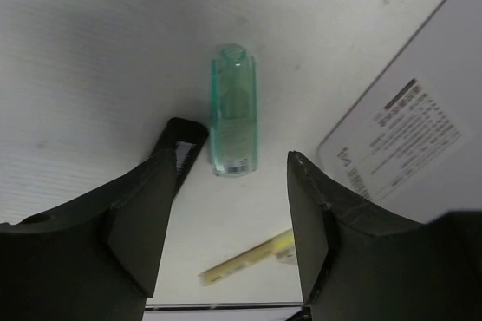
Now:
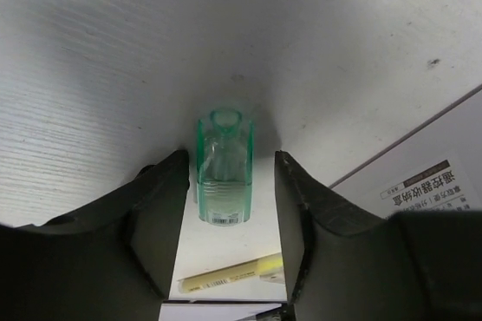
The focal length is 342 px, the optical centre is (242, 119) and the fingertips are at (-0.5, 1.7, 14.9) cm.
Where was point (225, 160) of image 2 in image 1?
[236, 94]
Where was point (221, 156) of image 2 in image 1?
[232, 90]
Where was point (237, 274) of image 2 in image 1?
[255, 256]
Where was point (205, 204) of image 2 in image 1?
[220, 150]
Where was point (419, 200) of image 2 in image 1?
[398, 115]
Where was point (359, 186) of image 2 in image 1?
[352, 125]
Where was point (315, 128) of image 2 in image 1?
[307, 70]
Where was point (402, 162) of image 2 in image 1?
[382, 93]
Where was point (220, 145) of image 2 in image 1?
[231, 77]
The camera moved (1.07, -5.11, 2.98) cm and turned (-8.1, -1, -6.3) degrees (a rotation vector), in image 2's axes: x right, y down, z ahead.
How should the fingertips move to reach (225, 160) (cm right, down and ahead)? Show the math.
Match in image 1: (236, 94)
Lens distortion: small
Corrected for the turn = (236, 94) rotated by (8.1, 1, 6.3) degrees = (247, 44)
Parallax in y = 44 - 160 = -116 px
Pixels from centre = 44 - 119 = -75 px
Depth = (focal length * move down - pixels from centre * move ahead) / parallax = (342 * (-5.11) - (-75) * 2.98) / (-116) = (-1747.62 - (-223.5)) / (-116) = -1524.12 / (-116) = 13.1 cm
Right of the camera = (x - centre x) * depth / focal length = (225 - 242) * 13.1 / 342 = -0.7 cm
Down from the camera = (y - centre y) * depth / focal length = (160 - 119) * 13.1 / 342 = 1.6 cm
From the fingertips = (right, down, depth) - fingertips = (-0.7, 1.6, 13.1) - (-0.5, 1.7, 14.9) = (-0.2, -0.1, -1.8) cm
Would closing now pinch that exact spot? maybe
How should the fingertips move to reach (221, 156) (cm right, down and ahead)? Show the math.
Match in image 1: (232, 90)
Lens distortion: small
Corrected for the turn = (232, 90) rotated by (8.1, 1, 6.3) degrees = (244, 40)
Parallax in y = 40 - 156 = -116 px
Pixels from centre = 40 - 119 = -79 px
Depth = (focal length * move down - pixels from centre * move ahead) / parallax = (342 * (-5.11) - (-79) * 2.98) / (-116) = (-1747.62 - (-235.42)) / (-116) = -1512.2 / (-116) = 13.0 cm
Right of the camera = (x - centre x) * depth / focal length = (221 - 242) * 13.0 / 342 = -0.8 cm
Down from the camera = (y - centre y) * depth / focal length = (156 - 119) * 13.0 / 342 = 1.4 cm
From the fingertips = (right, down, depth) - fingertips = (-0.8, 1.4, 13.0) - (-0.5, 1.7, 14.9) = (-0.3, -0.3, -1.9) cm
Would closing now pinch that exact spot? maybe
